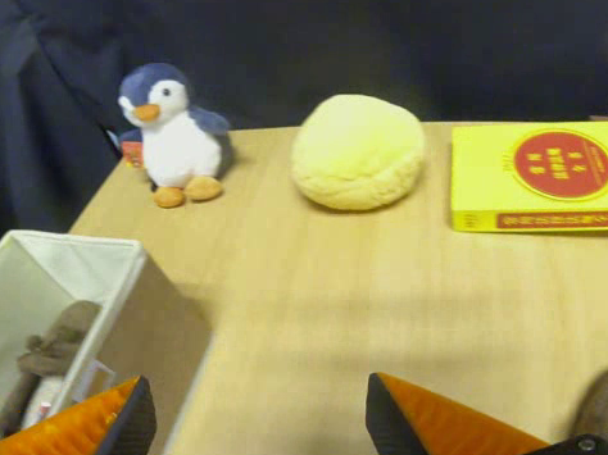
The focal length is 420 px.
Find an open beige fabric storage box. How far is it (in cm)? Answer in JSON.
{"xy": [9, 328], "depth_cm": 39.1}
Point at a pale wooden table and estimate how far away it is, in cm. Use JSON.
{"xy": [298, 339], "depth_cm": 41.2}
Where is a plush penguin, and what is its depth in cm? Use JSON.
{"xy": [177, 136], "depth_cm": 58.3}
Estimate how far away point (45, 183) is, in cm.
96.7
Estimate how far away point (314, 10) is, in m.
0.61
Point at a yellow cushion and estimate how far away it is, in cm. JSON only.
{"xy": [358, 151], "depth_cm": 45.9}
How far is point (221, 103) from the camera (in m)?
0.86
